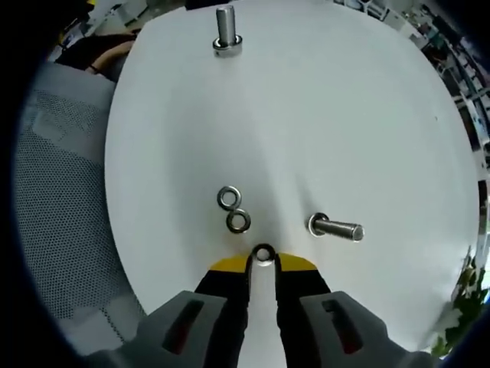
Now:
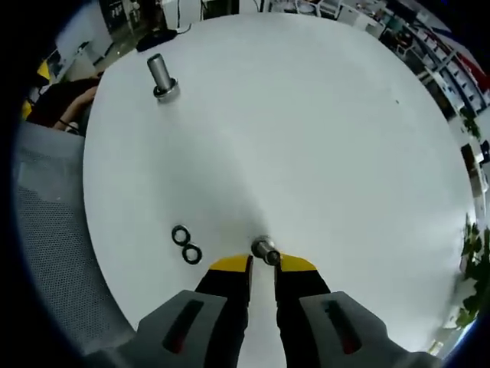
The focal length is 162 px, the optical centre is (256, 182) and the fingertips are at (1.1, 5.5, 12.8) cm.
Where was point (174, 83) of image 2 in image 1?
[238, 40]
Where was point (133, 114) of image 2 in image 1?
[182, 64]
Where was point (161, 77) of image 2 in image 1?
[227, 30]
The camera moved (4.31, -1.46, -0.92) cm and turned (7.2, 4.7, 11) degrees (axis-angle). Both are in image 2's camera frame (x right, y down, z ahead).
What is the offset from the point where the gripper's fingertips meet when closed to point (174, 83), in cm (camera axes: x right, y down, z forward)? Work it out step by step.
In image 1: (238, 40)
Lens distortion: too large to triangulate
Depth: about 16.0 cm
Right of the camera: about -10.5 cm
Down from the camera: about -12.8 cm
From the fingertips = (right, down, depth) - fingertips = (-10.5, -12.8, 16.0) - (1.1, 5.5, 12.8) = (-11.6, -18.3, 3.2) cm
Between the fingers? no
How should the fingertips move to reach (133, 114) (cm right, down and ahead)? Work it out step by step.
In image 1: (182, 64)
Lens distortion: too large to triangulate
Depth: about 16.5 cm
Right of the camera: about -17.4 cm
Down from the camera: about -9.7 cm
From the fingertips = (right, down, depth) - fingertips = (-17.4, -9.7, 16.5) - (1.1, 5.5, 12.8) = (-18.5, -15.2, 3.7) cm
Between the fingers? no
